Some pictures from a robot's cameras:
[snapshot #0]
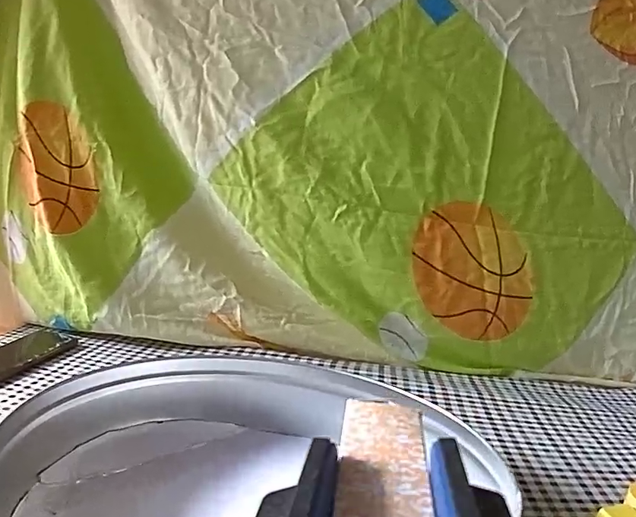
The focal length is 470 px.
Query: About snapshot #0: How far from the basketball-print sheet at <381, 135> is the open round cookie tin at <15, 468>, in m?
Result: Taking depth into account, the open round cookie tin at <15, 468> and the basketball-print sheet at <381, 135> are 0.446 m apart.
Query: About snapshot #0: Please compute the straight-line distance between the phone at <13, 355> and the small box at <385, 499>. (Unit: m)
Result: The phone at <13, 355> and the small box at <385, 499> sit about 0.483 m from each other.
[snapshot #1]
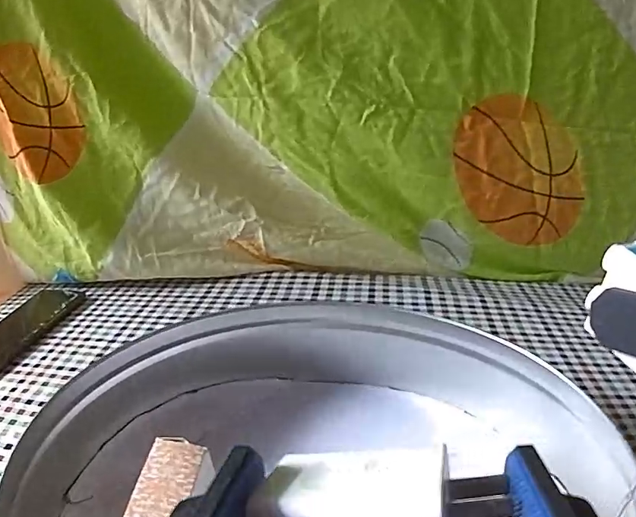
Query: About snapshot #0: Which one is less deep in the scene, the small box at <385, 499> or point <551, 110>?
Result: Of the small box at <385, 499> and point <551, 110>, the one in front from the camera's view is the small box at <385, 499>.
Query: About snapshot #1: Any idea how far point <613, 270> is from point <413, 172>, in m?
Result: Between point <613, 270> and point <413, 172>, the distance is 0.341 m.
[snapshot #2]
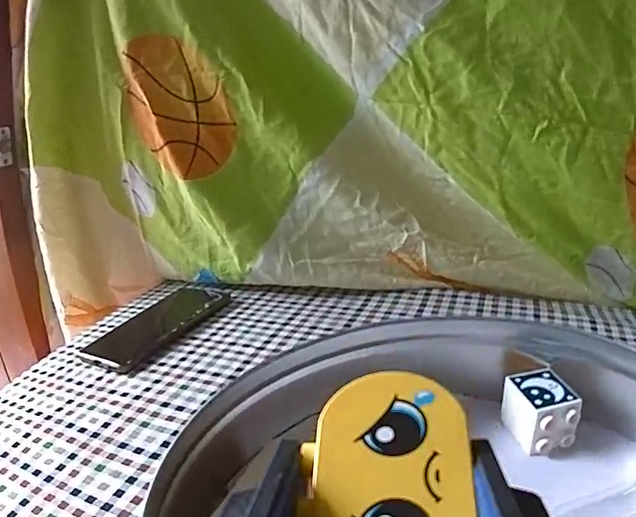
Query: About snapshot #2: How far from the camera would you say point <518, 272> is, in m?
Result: The camera is separated from point <518, 272> by 0.439 m.
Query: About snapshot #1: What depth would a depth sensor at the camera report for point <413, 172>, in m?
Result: Along the camera's viewing axis, point <413, 172> is 0.444 m out.
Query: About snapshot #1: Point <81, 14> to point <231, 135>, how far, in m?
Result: In the real scene, point <81, 14> and point <231, 135> are separated by 0.222 m, point to point.
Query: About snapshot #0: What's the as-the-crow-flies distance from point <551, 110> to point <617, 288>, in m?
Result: In the real scene, point <551, 110> and point <617, 288> are separated by 0.241 m, point to point.
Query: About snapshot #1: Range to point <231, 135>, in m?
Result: The estimated depth of point <231, 135> from the camera is 0.449 m.
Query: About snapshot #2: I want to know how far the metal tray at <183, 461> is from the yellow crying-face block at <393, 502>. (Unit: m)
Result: In the real scene, the metal tray at <183, 461> and the yellow crying-face block at <393, 502> are separated by 0.115 m, point to point.
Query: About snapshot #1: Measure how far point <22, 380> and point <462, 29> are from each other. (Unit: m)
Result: Point <22, 380> and point <462, 29> are 0.489 m apart.
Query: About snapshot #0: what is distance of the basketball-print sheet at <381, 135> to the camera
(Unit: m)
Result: In camera coordinates, the basketball-print sheet at <381, 135> has a depth of 0.490 m.
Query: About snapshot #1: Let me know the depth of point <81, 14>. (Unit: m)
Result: Judging by eye, point <81, 14> is 0.392 m from the camera.
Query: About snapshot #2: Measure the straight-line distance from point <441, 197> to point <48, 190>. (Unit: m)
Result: The distance separating point <441, 197> and point <48, 190> is roughly 0.459 m.
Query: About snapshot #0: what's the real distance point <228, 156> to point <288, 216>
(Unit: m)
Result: The actual distance between point <228, 156> and point <288, 216> is close to 0.097 m.
